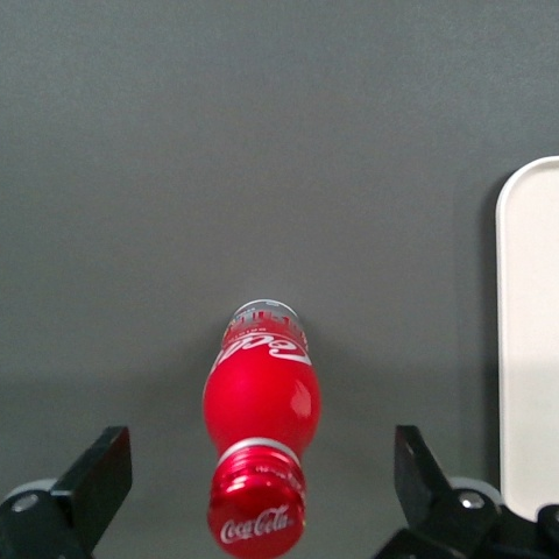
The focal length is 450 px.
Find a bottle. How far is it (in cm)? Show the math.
Position in the image: (261, 395)
Edge pixels: (207, 429), (315, 429)
Size in the image = 315 - 207 = 108 px
Real size ~ 3.9 cm
Depth = focal length * real size / size in the image = 450 * 3.9 / 108 = 16.2 cm
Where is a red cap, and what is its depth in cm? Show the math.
Position in the image: (255, 509)
Edge pixels: (210, 502), (304, 502)
Size in the image = 304 - 210 = 94 px
Real size ~ 2.6 cm
Depth = focal length * real size / size in the image = 450 * 2.6 / 94 = 12.4 cm
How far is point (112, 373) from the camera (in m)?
0.295
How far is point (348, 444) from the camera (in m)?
0.314
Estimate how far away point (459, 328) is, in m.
0.307
